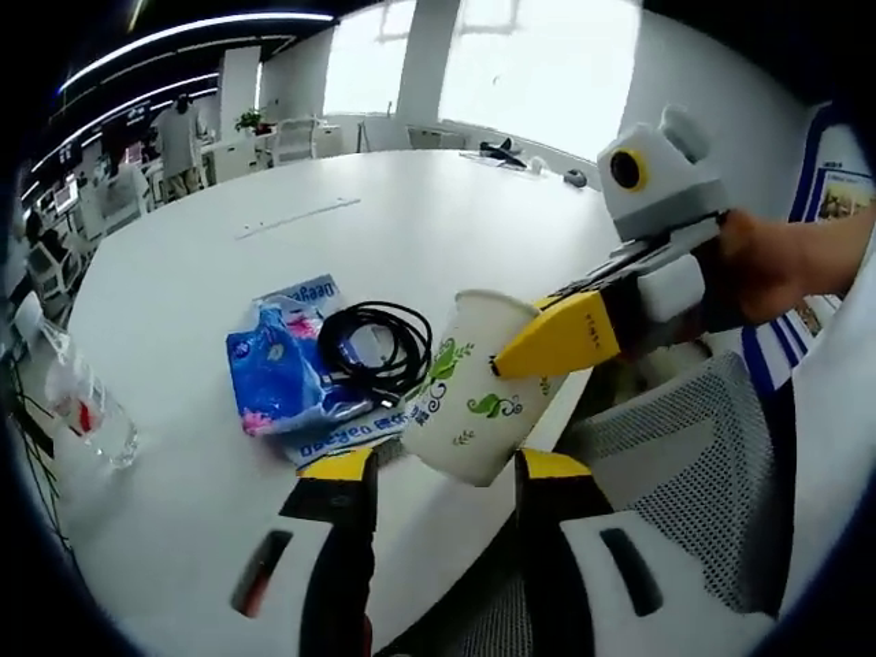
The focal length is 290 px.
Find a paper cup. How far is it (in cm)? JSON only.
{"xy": [472, 416], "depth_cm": 11.5}
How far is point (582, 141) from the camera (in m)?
1.900
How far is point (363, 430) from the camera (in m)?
0.193
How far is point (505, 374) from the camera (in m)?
0.111
